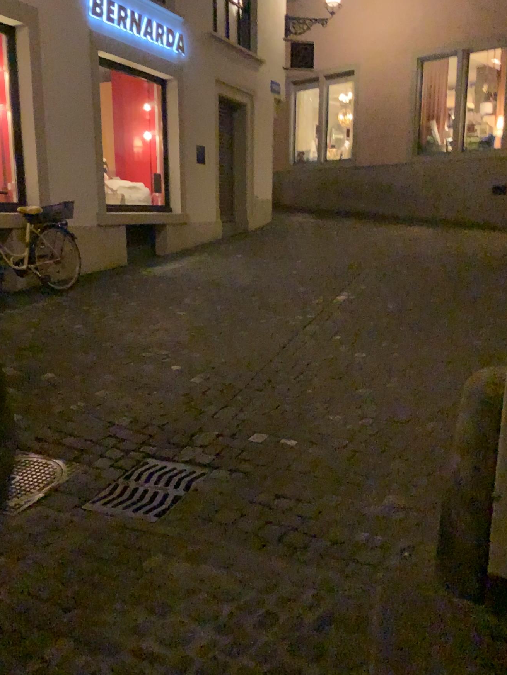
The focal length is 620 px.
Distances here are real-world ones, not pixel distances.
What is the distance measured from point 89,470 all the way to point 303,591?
4.49ft

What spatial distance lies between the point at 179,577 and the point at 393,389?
6.58 feet

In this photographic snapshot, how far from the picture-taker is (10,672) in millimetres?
1707

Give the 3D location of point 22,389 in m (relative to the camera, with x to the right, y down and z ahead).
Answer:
(-1.46, 0.33, 3.86)

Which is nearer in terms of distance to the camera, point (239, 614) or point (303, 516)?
point (239, 614)

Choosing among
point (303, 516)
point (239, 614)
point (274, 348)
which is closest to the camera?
point (239, 614)

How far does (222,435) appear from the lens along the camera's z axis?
10.7ft

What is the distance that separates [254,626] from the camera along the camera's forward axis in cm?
185

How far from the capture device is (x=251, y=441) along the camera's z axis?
319 cm

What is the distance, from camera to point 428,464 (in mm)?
2778

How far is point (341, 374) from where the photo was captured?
402 cm

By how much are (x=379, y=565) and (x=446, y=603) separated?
10.9 inches

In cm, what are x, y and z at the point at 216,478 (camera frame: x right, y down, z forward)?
(-17, 65, 284)

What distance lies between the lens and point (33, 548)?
2324 mm

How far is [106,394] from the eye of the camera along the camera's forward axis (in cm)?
380

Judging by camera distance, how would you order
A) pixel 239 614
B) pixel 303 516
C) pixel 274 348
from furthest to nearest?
pixel 274 348 → pixel 303 516 → pixel 239 614

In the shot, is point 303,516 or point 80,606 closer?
point 80,606

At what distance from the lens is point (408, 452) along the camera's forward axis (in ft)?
9.55

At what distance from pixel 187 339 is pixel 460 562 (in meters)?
3.18

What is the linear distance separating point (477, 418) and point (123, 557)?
1.34 m

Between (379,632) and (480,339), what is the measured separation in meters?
3.08

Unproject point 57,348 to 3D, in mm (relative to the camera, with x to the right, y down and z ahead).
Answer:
(-1465, 83, 4573)
